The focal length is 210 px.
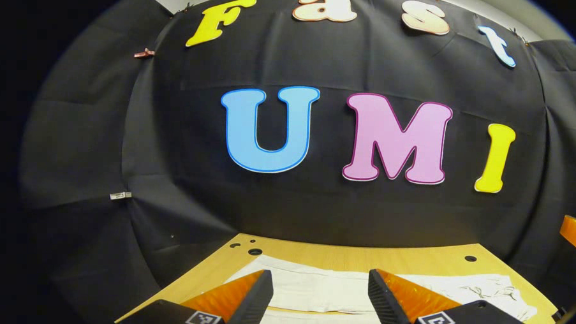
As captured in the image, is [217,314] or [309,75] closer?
[217,314]

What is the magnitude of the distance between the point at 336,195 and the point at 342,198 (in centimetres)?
2.1

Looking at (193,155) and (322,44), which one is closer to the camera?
(322,44)

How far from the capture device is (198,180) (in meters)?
0.693

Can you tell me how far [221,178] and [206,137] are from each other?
16.6cm

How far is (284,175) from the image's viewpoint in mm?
619

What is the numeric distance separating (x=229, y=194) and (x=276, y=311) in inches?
18.00

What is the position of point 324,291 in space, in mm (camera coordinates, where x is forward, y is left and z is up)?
(400, -76, -360)

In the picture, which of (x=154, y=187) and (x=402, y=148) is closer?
(x=402, y=148)

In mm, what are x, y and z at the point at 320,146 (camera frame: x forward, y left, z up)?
(568, -90, 51)

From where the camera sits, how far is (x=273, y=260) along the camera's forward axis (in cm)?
57.1

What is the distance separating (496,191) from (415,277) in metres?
0.469

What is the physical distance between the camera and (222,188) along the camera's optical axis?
683 mm

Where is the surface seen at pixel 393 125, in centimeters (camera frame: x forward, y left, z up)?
(49.7, -28.4, 12.1)

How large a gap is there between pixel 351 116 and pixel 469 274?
67.8 centimetres

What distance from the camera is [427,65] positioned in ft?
1.455

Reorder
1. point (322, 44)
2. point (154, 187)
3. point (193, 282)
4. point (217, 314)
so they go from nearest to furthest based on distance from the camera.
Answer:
point (217, 314), point (193, 282), point (322, 44), point (154, 187)

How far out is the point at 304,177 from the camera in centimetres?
60.4

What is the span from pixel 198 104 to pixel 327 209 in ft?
1.922

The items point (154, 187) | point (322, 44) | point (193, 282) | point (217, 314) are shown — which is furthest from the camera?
point (154, 187)

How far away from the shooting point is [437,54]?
0.428 meters

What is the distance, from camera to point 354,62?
0.496 metres

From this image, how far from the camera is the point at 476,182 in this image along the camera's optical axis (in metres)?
0.455
